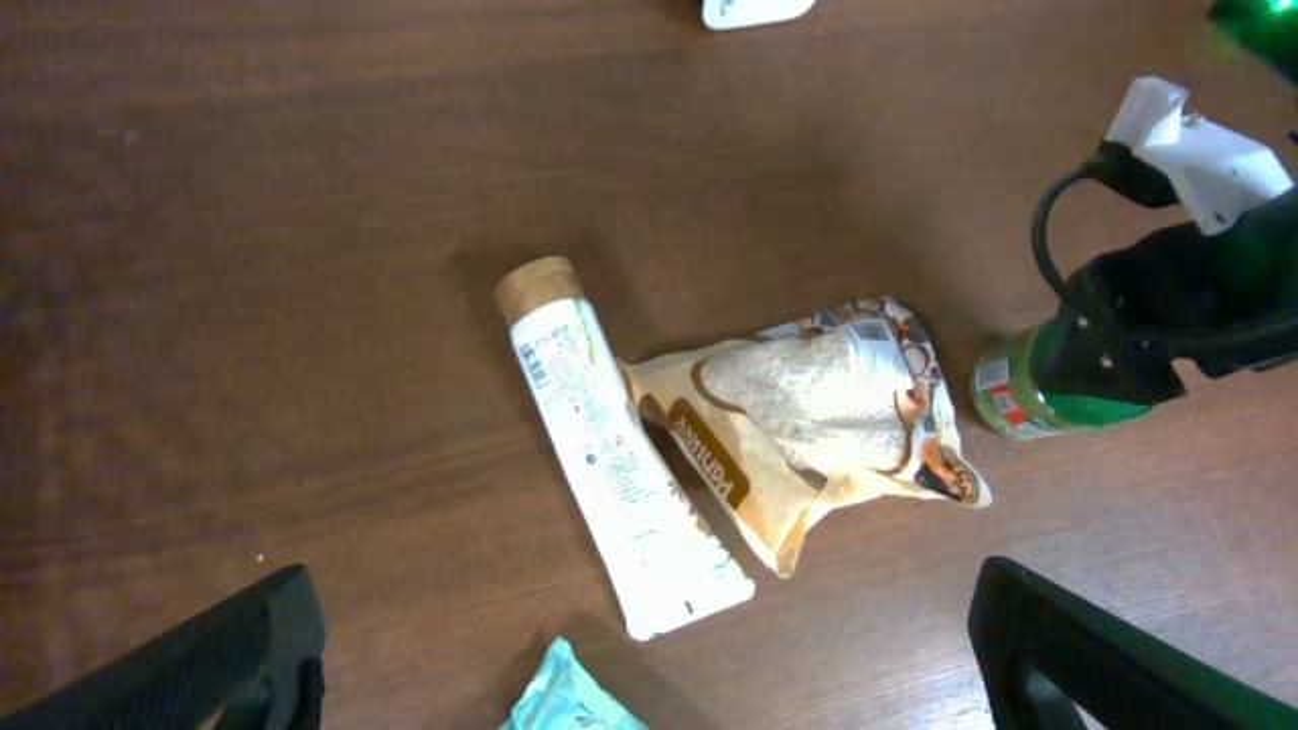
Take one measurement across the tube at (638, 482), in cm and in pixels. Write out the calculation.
Real size ≈ 20.7 cm
Edge pixels: (547, 258), (694, 618)
Size in the image = sqrt((694 - 547)^2 + (618 - 258)^2) = 389 px
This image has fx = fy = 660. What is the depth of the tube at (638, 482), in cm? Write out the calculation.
Distance from the camera = focal length * real size / size in the image = 660 * 20.7 / 389 = 35.1 cm
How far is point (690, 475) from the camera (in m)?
0.393
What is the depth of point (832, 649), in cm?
38.4
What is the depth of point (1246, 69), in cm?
54.1
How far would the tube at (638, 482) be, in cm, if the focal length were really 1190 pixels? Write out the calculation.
Distance from the camera = focal length * real size / size in the image = 1190 * 20.7 / 389 = 63.3 cm
